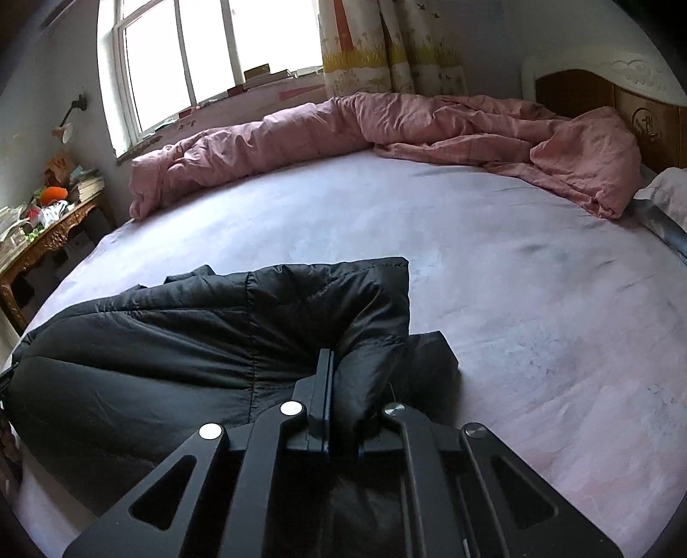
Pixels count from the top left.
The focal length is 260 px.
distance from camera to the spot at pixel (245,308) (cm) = 15
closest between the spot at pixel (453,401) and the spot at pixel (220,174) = spot at pixel (453,401)
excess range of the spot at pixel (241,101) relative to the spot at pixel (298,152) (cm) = 13
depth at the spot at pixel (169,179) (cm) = 73
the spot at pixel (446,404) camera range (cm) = 14
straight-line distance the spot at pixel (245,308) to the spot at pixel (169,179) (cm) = 90
